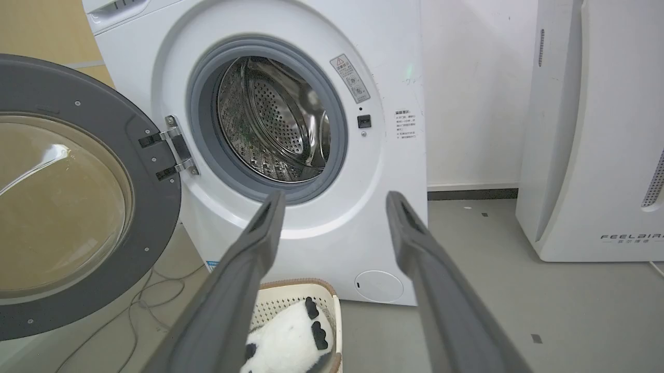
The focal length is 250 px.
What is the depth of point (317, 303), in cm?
56.1
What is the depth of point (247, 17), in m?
0.41
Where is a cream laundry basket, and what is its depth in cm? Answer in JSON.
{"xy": [282, 293], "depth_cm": 58.8}
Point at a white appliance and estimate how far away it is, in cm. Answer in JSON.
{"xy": [589, 205], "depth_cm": 54.3}
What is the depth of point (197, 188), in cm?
60.6
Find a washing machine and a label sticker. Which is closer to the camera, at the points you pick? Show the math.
Washing machine: at (266, 101), depth ≈ 77.3 cm
Label sticker: at (340, 62), depth ≈ 40.2 cm
Depths: 40.2 < 77.3
Answer: label sticker
